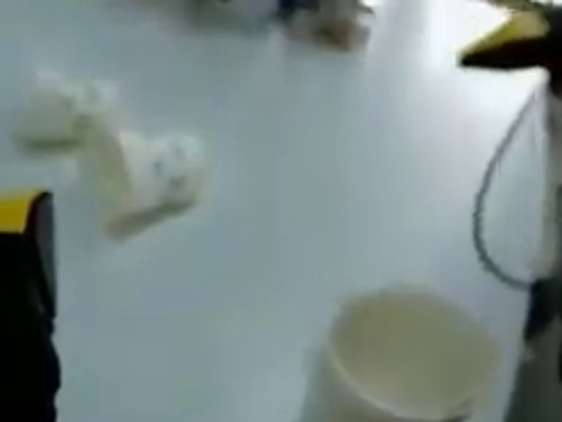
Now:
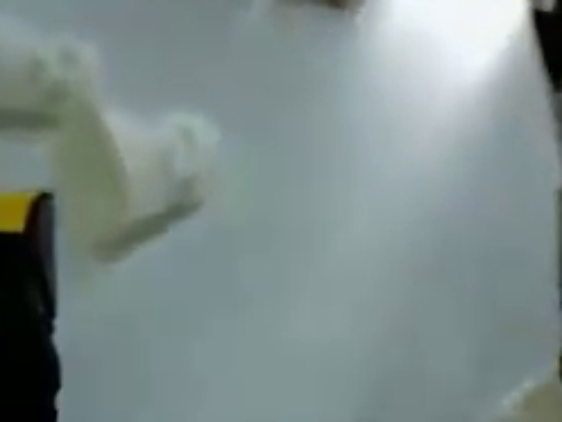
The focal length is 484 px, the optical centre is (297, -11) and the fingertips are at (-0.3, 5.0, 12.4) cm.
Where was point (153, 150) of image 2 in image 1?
[149, 159]
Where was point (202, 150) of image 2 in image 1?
[190, 157]
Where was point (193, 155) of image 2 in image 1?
[182, 160]
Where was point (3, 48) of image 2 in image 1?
[39, 92]
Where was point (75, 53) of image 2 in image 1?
[97, 91]
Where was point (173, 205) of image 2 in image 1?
[167, 203]
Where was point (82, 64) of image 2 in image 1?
[103, 100]
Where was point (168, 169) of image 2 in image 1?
[161, 173]
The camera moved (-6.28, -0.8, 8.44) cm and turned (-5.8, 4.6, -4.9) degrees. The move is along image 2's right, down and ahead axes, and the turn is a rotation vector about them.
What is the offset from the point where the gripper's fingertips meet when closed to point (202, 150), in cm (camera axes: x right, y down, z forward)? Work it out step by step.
In image 1: (190, 157)
Lens distortion: too large to triangulate
Depth ≈ 25.4 cm
Right of the camera ≈ -5.2 cm
Down from the camera ≈ 8.9 cm
Offset = (right, down, depth) - fingertips = (-5.2, 8.9, 25.4) - (-0.3, 5.0, 12.4) = (-4.9, 3.9, 13.0) cm
Between the fingers? no
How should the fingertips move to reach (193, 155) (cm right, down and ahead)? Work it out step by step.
In image 1: (182, 160)
Lens distortion: too large to triangulate
Depth ≈ 24.7 cm
Right of the camera ≈ -5.6 cm
Down from the camera ≈ 9.0 cm
Offset = (right, down, depth) - fingertips = (-5.6, 9.0, 24.7) - (-0.3, 5.0, 12.4) = (-5.3, 4.0, 12.3) cm
Between the fingers? no
